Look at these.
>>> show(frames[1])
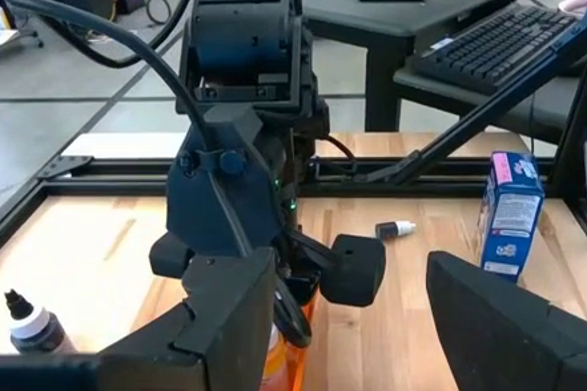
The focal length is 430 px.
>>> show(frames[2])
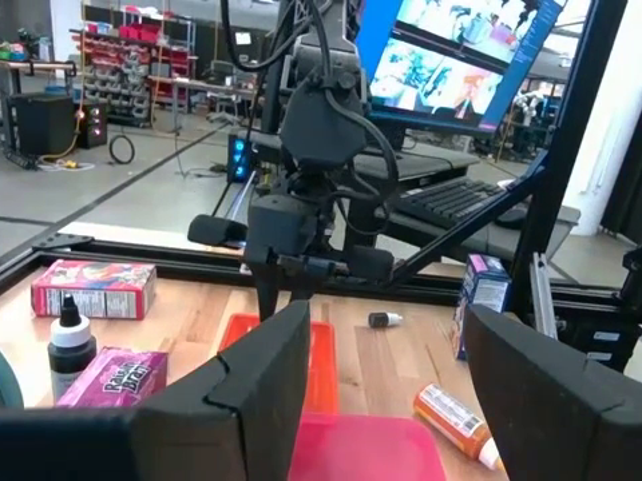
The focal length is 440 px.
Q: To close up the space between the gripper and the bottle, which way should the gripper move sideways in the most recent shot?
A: left
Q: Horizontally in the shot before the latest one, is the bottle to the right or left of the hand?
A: left
